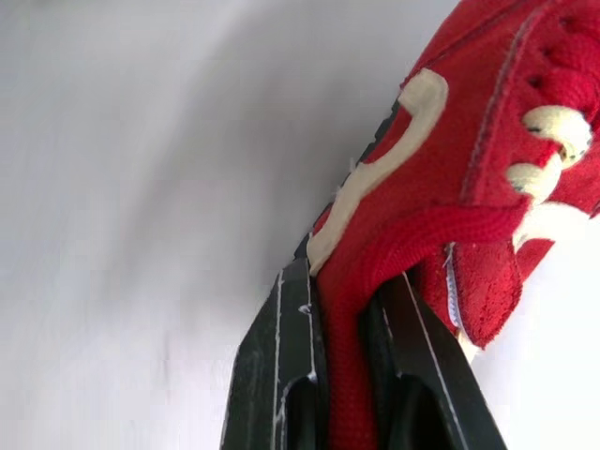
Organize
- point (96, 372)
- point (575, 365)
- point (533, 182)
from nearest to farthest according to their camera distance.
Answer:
point (533, 182)
point (96, 372)
point (575, 365)

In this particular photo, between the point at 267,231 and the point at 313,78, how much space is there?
0.06 metres

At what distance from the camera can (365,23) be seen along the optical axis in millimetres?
132

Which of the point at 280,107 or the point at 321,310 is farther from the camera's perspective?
the point at 280,107

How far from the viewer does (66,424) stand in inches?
3.83

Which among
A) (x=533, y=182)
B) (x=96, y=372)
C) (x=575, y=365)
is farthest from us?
(x=575, y=365)

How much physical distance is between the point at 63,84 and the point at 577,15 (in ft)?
0.42

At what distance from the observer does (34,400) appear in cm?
9.6

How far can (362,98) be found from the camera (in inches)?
5.06

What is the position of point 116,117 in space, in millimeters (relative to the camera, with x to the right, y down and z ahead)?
(-55, -32, 108)

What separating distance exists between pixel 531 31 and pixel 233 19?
8.7 centimetres

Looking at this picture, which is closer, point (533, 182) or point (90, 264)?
point (533, 182)

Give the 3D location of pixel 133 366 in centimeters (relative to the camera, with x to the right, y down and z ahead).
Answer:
(-4.8, 4.0, 10.4)

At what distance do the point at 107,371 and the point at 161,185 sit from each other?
5.5cm

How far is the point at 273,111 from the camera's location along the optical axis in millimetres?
120

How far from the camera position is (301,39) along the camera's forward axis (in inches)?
4.88

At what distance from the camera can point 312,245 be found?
91 mm

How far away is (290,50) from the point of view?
123mm

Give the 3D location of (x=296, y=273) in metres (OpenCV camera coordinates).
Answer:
(-0.001, 0.011, 0.082)

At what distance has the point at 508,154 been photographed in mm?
65

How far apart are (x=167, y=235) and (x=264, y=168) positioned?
3.7 cm

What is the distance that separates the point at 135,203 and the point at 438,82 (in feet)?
0.29

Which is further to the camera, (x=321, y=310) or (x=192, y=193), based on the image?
(x=192, y=193)
